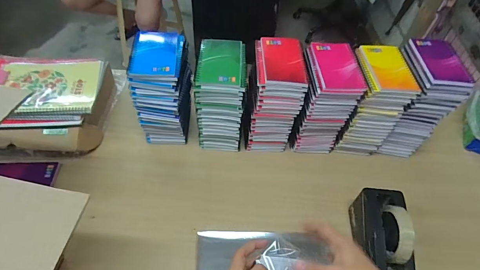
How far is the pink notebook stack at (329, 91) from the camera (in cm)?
68.4
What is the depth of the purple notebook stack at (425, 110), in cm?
67.6
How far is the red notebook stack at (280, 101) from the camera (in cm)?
66.4
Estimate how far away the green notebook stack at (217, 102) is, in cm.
65.9
